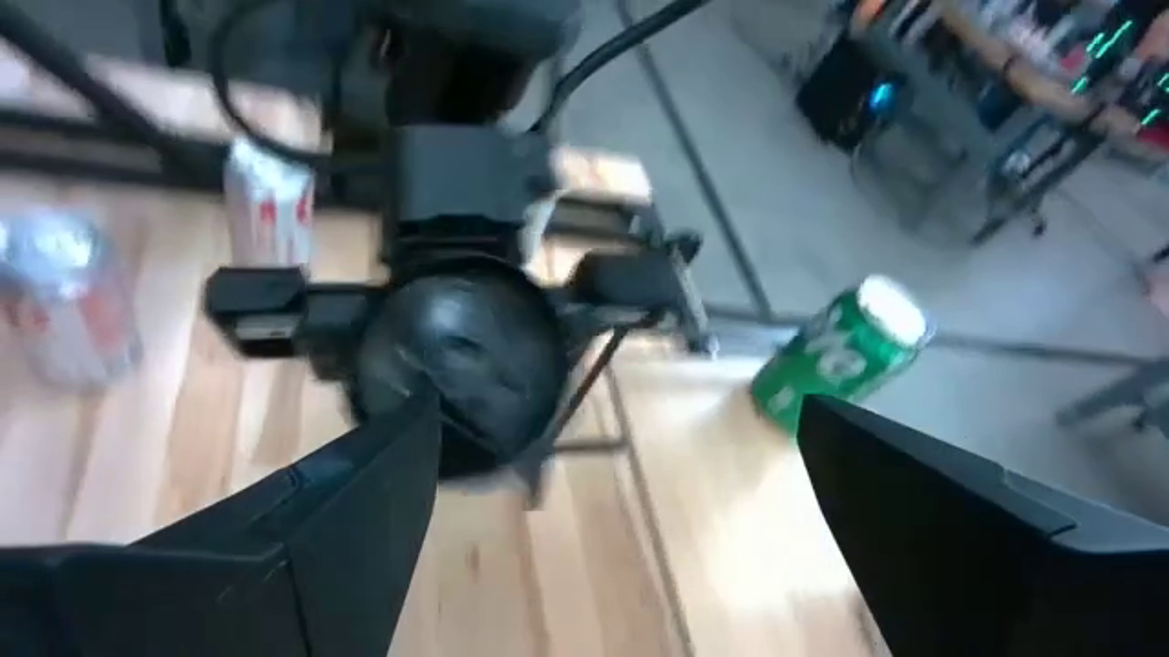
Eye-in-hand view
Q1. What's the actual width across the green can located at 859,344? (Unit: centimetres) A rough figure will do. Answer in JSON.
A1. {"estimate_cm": 6}

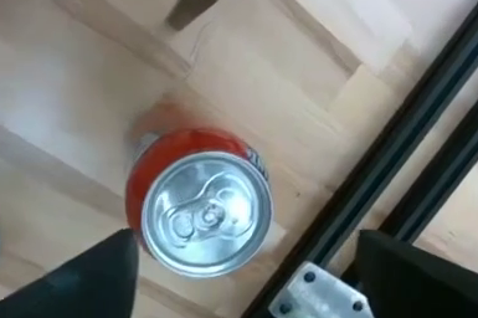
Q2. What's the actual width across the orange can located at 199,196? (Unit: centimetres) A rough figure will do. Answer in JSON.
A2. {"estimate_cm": 6}

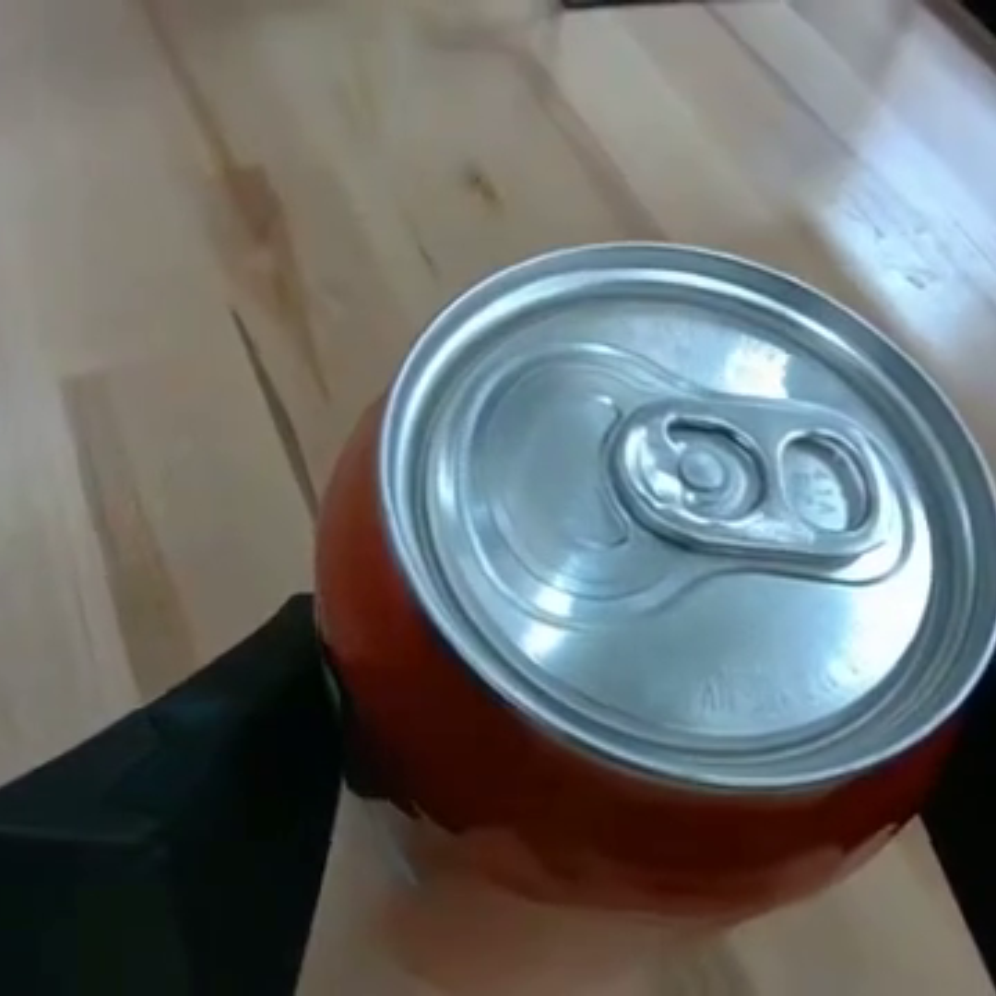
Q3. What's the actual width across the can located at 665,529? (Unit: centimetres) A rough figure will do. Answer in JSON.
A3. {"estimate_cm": 6}

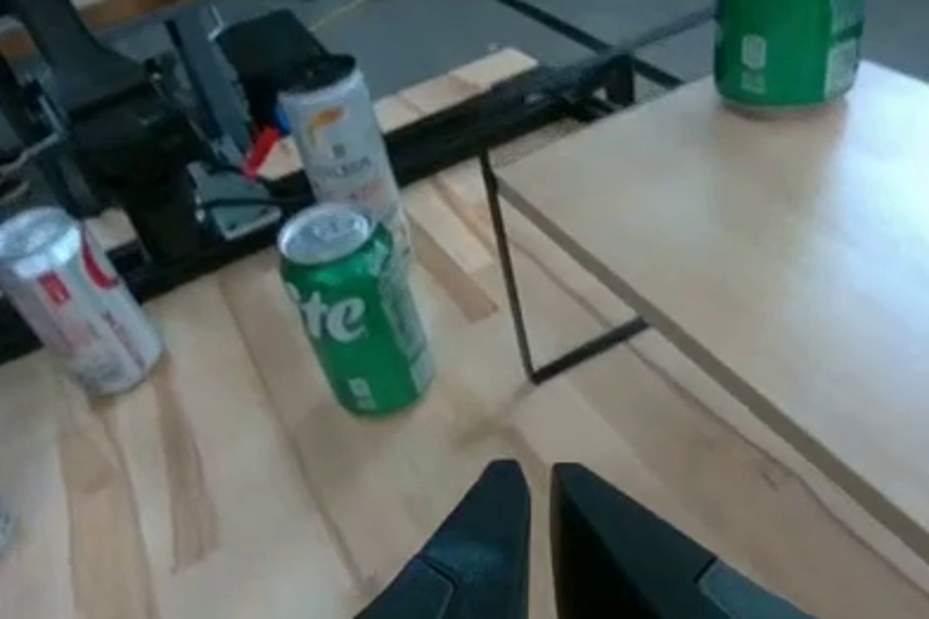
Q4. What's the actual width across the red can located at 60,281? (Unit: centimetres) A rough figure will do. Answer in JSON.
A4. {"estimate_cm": 6}

